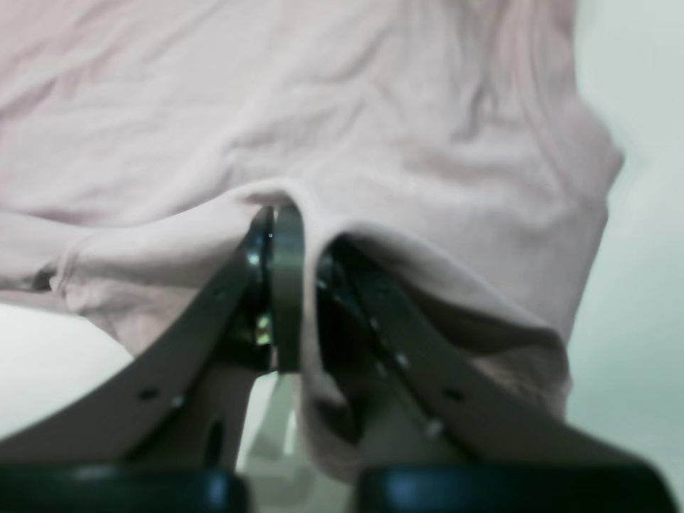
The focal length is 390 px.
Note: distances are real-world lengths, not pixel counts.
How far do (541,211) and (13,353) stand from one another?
28.5cm

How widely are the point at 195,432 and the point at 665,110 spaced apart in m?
0.27

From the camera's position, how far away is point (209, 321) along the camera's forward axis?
74 mm

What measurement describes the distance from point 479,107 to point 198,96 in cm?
15.3

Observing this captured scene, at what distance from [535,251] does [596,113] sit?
0.282ft

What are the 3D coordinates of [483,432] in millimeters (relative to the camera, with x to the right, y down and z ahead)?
(18, 23, 51)

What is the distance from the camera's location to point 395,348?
6.8 cm

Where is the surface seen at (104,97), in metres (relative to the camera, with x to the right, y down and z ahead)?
(-0.138, -0.092, 0.220)

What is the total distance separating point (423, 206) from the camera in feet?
0.64

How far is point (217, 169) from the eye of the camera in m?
0.20

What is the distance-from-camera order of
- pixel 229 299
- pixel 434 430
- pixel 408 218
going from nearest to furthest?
pixel 434 430 → pixel 229 299 → pixel 408 218

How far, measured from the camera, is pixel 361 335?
0.260 feet

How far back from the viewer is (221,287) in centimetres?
8.4

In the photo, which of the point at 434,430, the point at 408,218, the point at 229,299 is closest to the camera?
the point at 434,430

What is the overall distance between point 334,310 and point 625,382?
177 mm

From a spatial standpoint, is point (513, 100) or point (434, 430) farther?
point (513, 100)

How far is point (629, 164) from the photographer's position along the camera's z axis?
0.681 ft

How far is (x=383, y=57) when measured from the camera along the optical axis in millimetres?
212

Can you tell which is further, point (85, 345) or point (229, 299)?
point (85, 345)

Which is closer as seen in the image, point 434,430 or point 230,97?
point 434,430

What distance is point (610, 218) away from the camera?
20.3cm

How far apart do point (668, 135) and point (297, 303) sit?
0.23 metres

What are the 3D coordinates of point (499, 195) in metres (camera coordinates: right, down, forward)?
(0.077, -0.030, 0.195)
